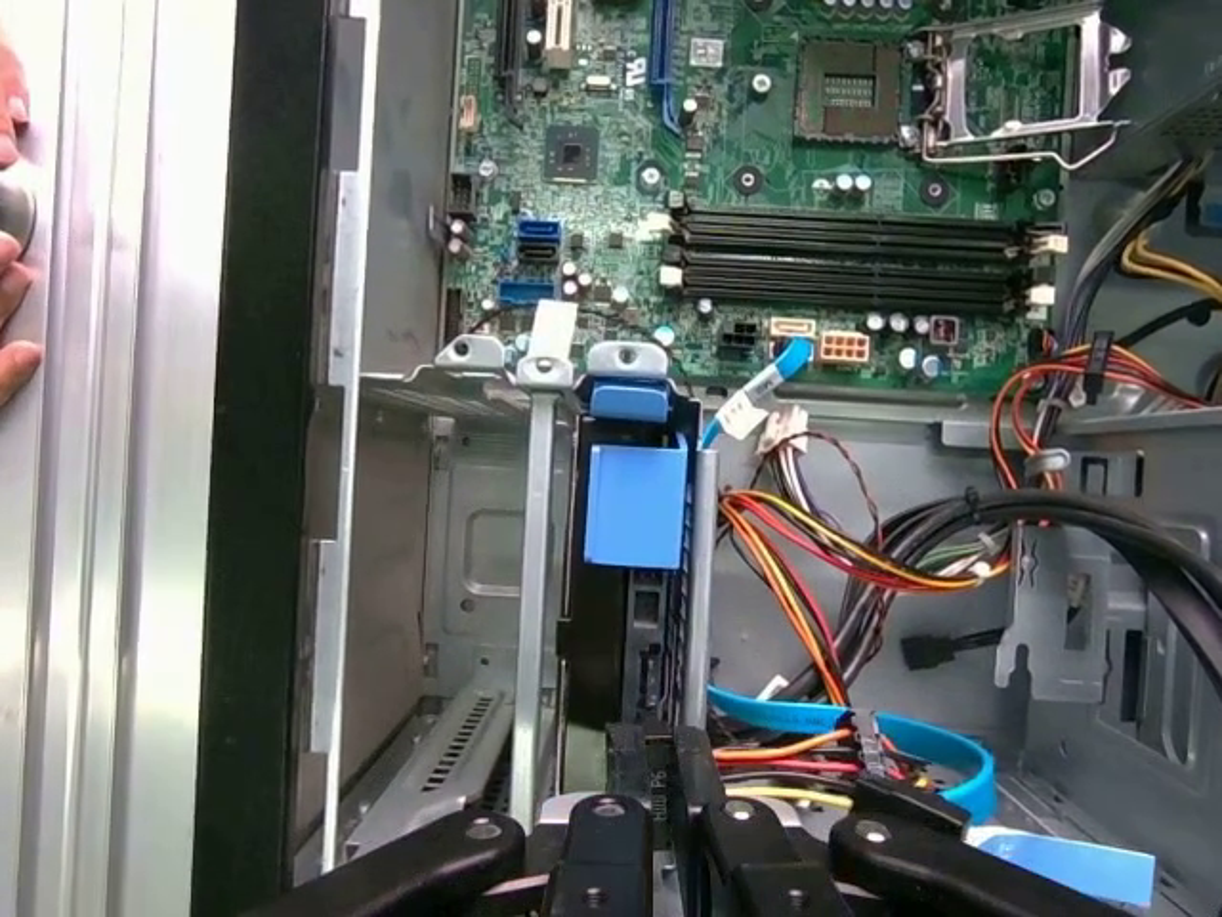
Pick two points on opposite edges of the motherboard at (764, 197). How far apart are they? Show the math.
Real span ≈ 24.0 cm
Edge pixels: (449, 197), (1058, 197)
Apparent span = 1058 - 449 = 609 px
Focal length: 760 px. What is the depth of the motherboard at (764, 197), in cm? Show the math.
Depth = focal length × real span / apparent span = 760 × 24.0 / 609 = 30.0 cm
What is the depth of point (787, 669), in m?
0.314
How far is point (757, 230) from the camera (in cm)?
29.3
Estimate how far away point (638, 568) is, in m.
0.167
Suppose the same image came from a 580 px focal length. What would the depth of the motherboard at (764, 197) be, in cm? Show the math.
Depth = focal length × real span / apparent span = 580 × 24.0 / 609 = 22.9 cm
